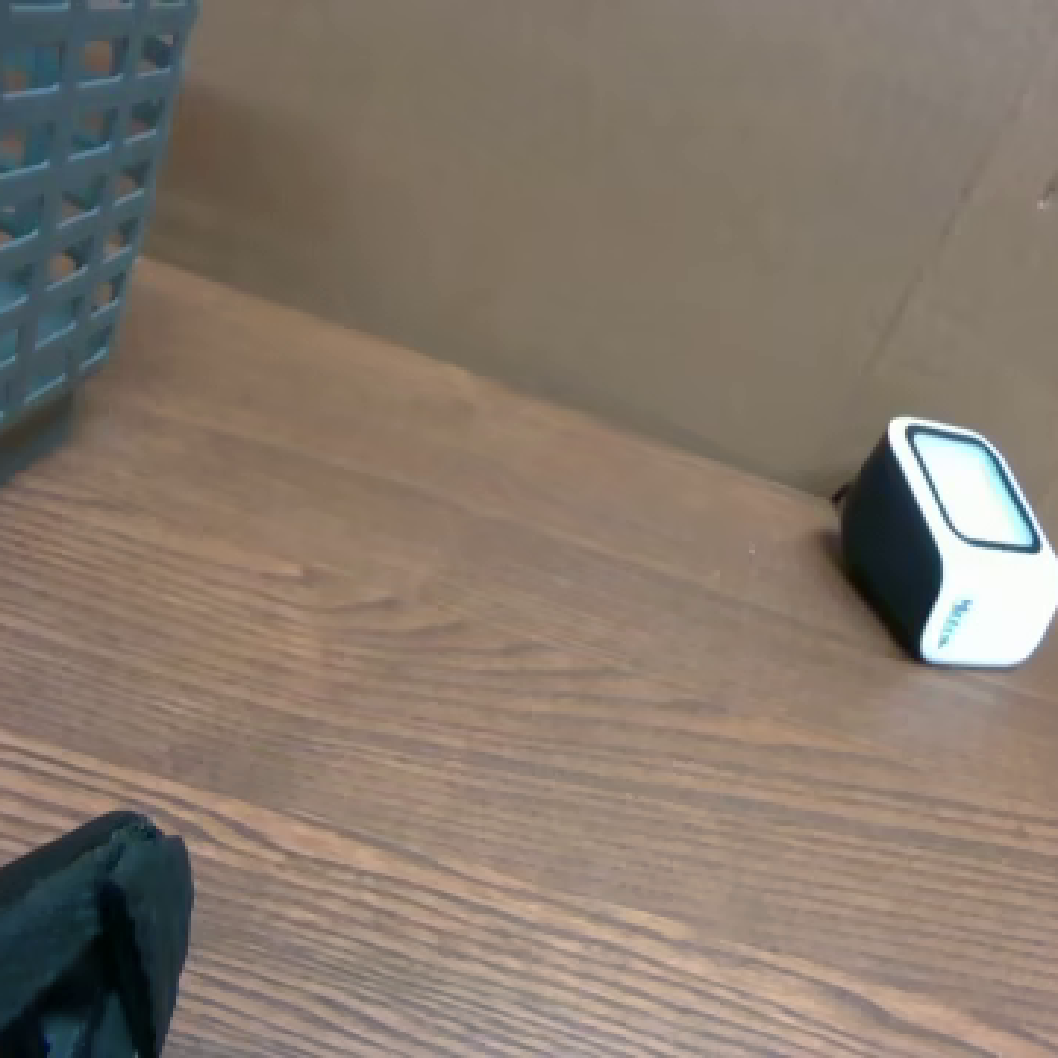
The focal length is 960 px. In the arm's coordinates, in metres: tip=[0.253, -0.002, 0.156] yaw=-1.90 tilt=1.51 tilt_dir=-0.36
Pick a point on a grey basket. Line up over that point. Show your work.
Grey basket: at (60, 119)
Where the gripper would land: below the image
Offset right in the image ≈ -0.172 m
Offset up in the image ≈ 0.237 m
Image right, in the arm's axes = (cos(yaw), sin(yaw)) = (cos(-1.90), sin(-1.90)) = (-0.323, -0.946)
Image up, in the arm's axes = (-sin(yaw), cos(yaw)) = (0.946, -0.323)
Move = offset right × image right + offset up × image up = -0.172 × (-0.323, -0.946) + 0.237 × (0.946, -0.323) = (0.280, 0.086) m
Goal = tip + move = (0.253, -0.002) + (0.280, 0.086) = (0.533, 0.084) m
Distance to move = √(0.280² + 0.086²) = 0.293 m
Already lined up (within 0.02 m)? 0.293 ≥ 0.02, so no
